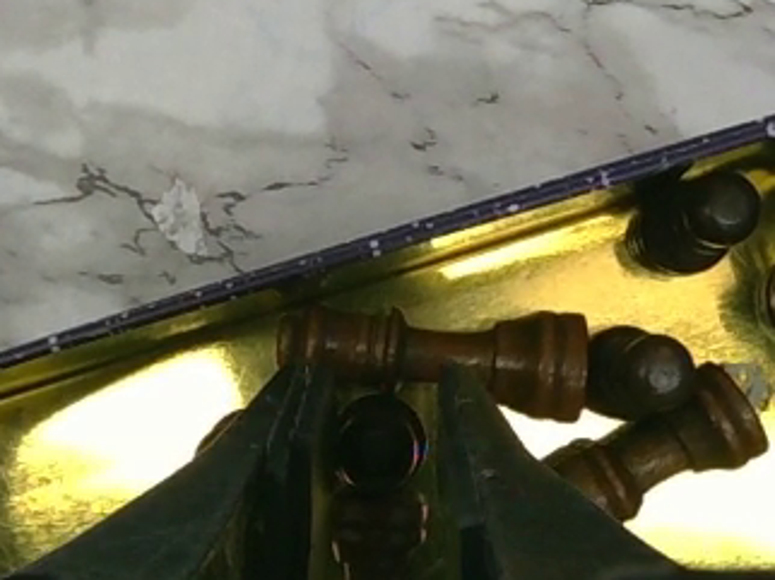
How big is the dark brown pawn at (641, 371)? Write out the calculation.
Physical size ≈ 1.3 cm
Opposite edges: (641, 330), (641, 415)
Size in pixels = 415 - 330 = 85 px
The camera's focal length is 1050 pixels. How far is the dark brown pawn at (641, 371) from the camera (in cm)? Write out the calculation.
Distance = focal length × physical size / size in pixels = 1050 × 1.3 / 85 = 16.1 cm
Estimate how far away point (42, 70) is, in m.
0.183
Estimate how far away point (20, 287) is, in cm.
17.8
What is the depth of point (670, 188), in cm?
16.1
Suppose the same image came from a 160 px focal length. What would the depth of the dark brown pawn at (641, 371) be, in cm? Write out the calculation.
Distance = focal length × physical size / size in pixels = 160 × 1.3 / 85 = 2.4 cm
